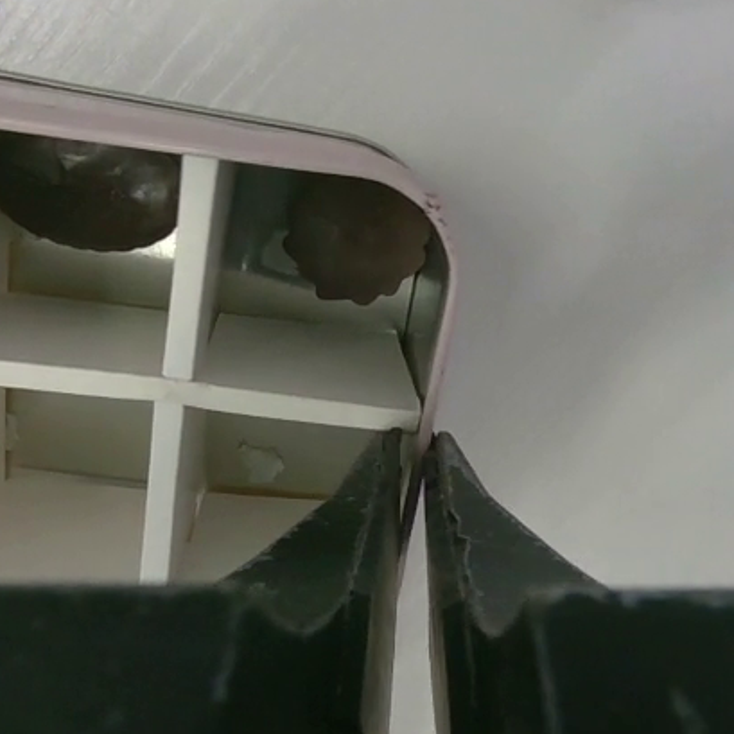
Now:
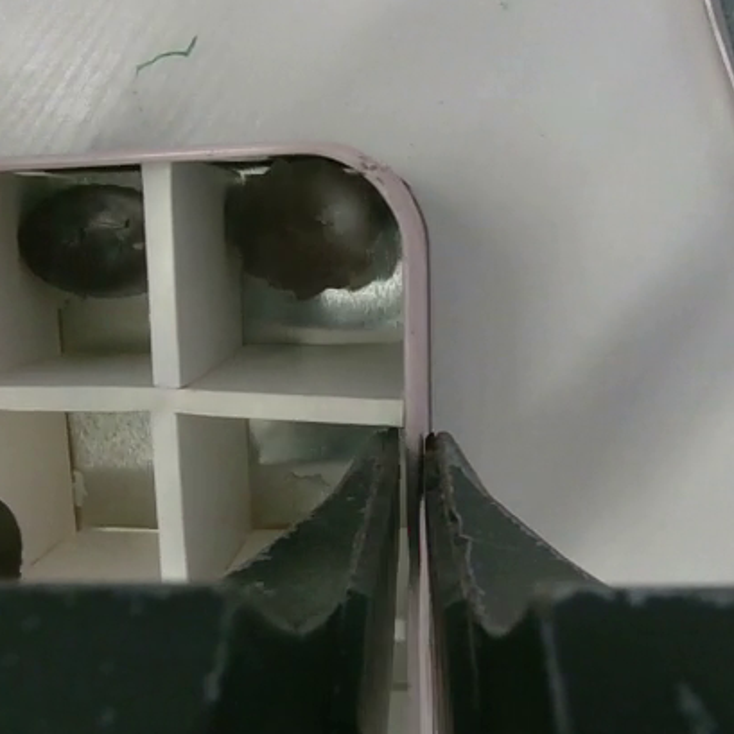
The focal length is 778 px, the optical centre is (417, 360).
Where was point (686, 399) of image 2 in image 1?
[452, 197]
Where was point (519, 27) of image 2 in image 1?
out of view
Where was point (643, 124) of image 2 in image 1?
out of view
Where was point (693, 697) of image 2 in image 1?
on the gripper
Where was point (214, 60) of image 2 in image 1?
out of view
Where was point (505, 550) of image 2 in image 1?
on the gripper
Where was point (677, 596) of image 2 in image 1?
on the gripper
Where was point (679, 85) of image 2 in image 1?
out of view
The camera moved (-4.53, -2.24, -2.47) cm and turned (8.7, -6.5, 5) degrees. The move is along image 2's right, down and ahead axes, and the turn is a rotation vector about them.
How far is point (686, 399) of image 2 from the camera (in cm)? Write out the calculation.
Same point in image 1: (452, 197)
Lens distortion: small
Without the rotation = (452, 197) rotated by (-8.7, 6.5, -5) degrees = (531, 310)
Parallax in x = 531 - 686 = -155 px
Pixels from centre = 531 - 417 = 114 px
Depth = (focal length * move right - pixels from centre * move ahead) / parallax = (778 * (-4.53) - 114 * (-2.47)) / (-155) = (-3524.34 - (-281.58)) / (-155) = -3242.76 / (-155) = 20.9 cm
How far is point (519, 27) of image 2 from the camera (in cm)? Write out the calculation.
Same point in image 1: out of view, so can't triangulate
Depth ~ 19.1 cm
